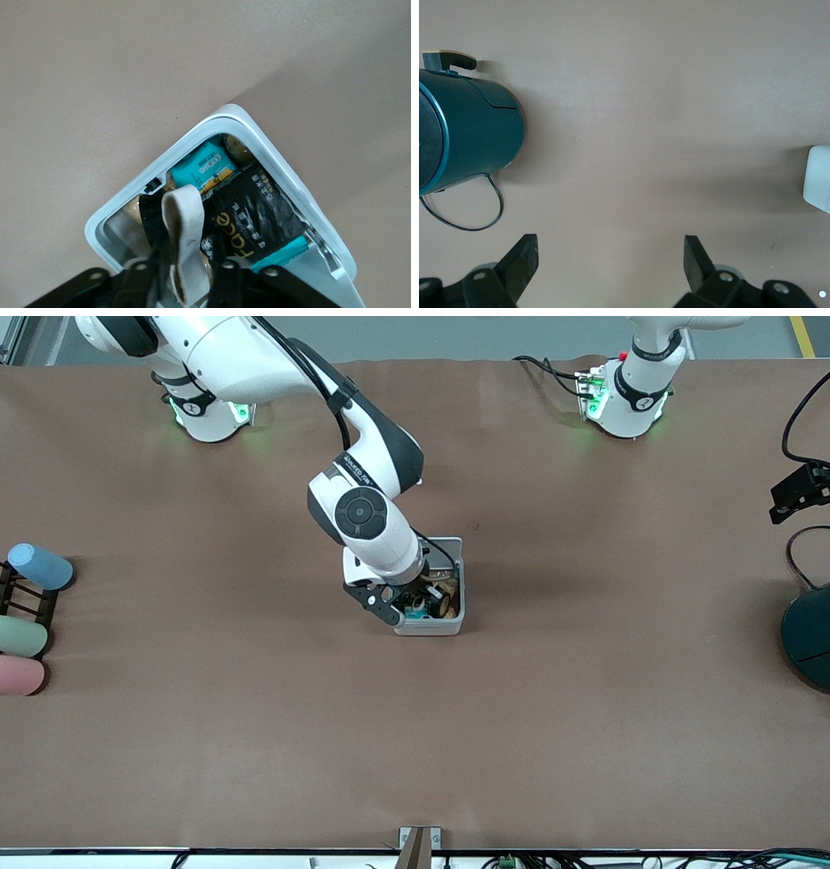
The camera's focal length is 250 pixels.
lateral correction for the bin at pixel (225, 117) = right: 2.1 centimetres
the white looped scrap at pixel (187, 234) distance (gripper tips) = 2.0 centimetres
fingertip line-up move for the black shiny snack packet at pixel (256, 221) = right: 4.4 centimetres; up: 1.5 centimetres
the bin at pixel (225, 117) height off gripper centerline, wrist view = up: 8.3 centimetres
